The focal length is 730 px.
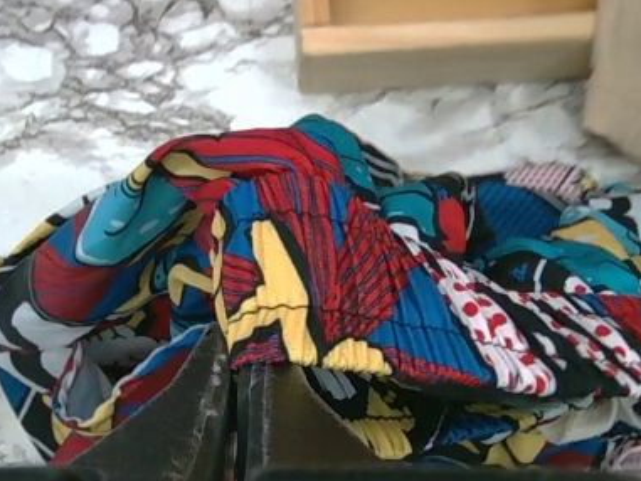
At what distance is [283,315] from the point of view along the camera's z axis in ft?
0.43

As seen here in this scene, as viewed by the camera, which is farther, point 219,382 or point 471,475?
point 219,382

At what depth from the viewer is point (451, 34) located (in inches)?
14.84

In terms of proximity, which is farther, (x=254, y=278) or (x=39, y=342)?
(x=39, y=342)

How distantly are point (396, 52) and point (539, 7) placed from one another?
115mm

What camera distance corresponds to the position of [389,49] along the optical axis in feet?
1.23

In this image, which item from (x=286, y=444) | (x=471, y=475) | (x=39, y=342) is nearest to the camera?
(x=471, y=475)

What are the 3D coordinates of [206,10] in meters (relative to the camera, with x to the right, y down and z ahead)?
(-0.068, -0.136, 0.429)

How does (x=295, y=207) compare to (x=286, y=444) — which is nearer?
(x=286, y=444)

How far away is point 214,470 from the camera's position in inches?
2.97

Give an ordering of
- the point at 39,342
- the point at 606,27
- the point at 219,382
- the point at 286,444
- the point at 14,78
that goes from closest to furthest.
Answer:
1. the point at 286,444
2. the point at 219,382
3. the point at 39,342
4. the point at 606,27
5. the point at 14,78

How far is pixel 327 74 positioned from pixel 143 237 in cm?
25.5

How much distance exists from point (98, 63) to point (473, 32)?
0.696 feet

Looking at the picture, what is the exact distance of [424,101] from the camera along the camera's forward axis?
426mm

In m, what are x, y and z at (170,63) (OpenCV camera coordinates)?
(-0.088, -0.104, 0.422)

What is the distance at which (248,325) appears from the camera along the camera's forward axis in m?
0.13

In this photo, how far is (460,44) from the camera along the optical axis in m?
0.38

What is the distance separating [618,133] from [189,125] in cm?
23.5

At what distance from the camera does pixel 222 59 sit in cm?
42.4

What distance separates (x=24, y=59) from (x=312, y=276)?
0.35 m

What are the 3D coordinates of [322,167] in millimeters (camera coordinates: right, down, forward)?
(0, -16, 159)

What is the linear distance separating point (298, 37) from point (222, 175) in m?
0.25

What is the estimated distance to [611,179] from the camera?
42.3 centimetres
